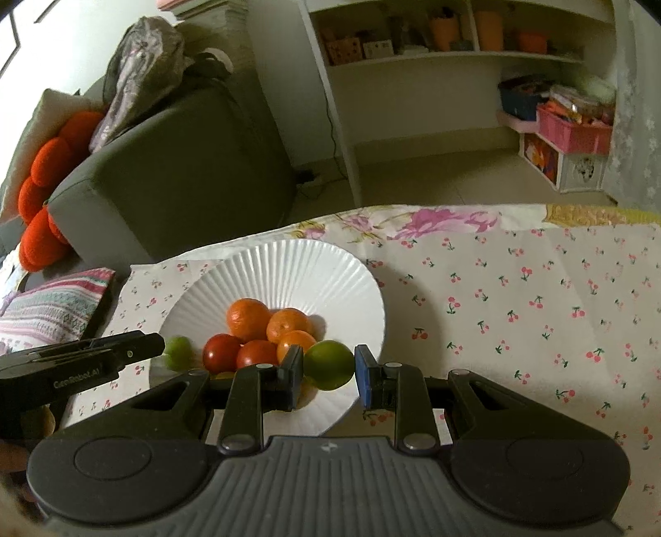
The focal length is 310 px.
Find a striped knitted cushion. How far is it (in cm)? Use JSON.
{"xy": [65, 305], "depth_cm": 34.6}
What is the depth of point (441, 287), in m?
0.28
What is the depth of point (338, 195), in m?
1.08
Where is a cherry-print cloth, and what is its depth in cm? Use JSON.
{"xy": [552, 312], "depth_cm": 22.0}
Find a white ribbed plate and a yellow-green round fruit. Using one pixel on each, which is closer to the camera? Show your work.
White ribbed plate: at (313, 276), depth ~ 28.3 cm
Yellow-green round fruit: at (329, 366), depth ~ 13.1 cm
Compare the depths: 13.1 < 28.3
Closer: yellow-green round fruit
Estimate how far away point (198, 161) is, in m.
0.53
